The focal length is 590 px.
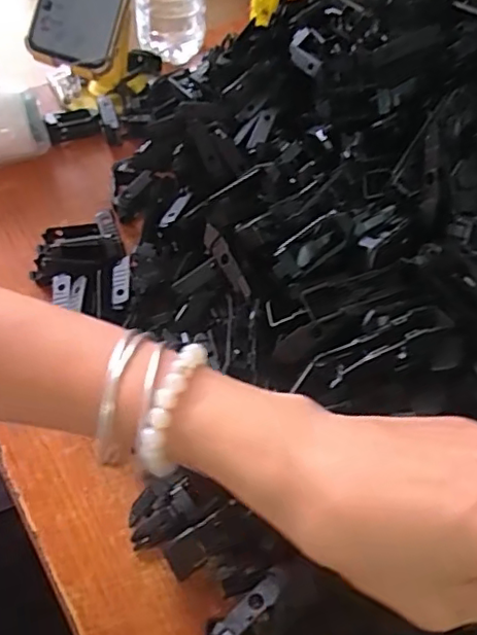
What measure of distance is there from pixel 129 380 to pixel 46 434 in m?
0.150

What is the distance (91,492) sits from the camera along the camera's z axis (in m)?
0.352

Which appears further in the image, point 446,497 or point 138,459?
point 138,459

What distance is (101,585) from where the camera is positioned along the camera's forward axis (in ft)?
1.077

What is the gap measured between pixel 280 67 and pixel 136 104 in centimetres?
16.2

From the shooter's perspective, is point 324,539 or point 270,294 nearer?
point 324,539

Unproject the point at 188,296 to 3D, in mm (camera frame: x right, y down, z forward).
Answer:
(-34, -14, 391)

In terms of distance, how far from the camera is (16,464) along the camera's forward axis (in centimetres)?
35.7

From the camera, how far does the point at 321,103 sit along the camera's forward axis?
40.0 centimetres

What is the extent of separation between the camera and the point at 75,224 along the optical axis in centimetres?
45.1

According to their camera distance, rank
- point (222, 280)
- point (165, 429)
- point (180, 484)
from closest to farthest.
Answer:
1. point (165, 429)
2. point (180, 484)
3. point (222, 280)

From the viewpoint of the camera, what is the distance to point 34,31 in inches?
18.60

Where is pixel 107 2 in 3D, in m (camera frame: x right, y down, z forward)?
(-0.107, -0.257, 0.455)

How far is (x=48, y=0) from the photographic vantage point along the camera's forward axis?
0.468 metres

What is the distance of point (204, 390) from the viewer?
0.240 m

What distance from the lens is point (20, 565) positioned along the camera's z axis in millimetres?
464

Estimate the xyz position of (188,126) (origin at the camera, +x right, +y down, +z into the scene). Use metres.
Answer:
(-0.041, -0.154, 0.460)

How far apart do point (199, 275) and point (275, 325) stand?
0.072 metres

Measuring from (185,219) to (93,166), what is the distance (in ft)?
0.419

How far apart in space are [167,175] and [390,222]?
0.682ft

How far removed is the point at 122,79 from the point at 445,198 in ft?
1.116

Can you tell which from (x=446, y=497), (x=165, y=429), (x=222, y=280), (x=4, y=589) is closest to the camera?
(x=446, y=497)

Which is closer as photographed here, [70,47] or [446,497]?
[446,497]
